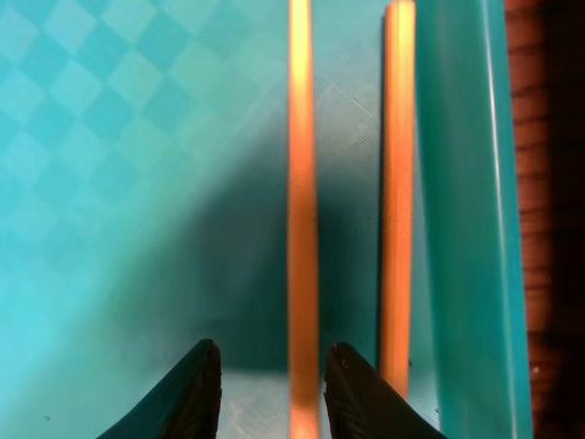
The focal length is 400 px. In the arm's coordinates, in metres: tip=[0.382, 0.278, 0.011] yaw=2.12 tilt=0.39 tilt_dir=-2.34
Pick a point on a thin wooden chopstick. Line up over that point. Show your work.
Thin wooden chopstick: at (401, 165)
Spot straight below the gripper: (276, 344)
Gap right in the picture: about 0.031 m
Gap up in the picture: about 0.048 m
Picture right, in the arm's axes = (cos(yaw), sin(yaw)) = (cos(2.12), sin(2.12)) = (-0.522, 0.853)
Picture up, in the arm's axes = (-sin(yaw), cos(yaw)) = (-0.853, -0.522)
Move = gap right * picture right + gap up * picture up = 0.031 * (-0.522, 0.853) + 0.048 * (-0.853, -0.522) = (-0.057, 0.001) m
Goal = tip + move = (0.382, 0.278) + (-0.057, 0.001) = (0.325, 0.279) m
Length of the move = sqrt((-0.057)^2 + 0.001^2) = 0.057 m
Lined up before the move (within 0.02 m)? 0.057 >= 0.02, so no
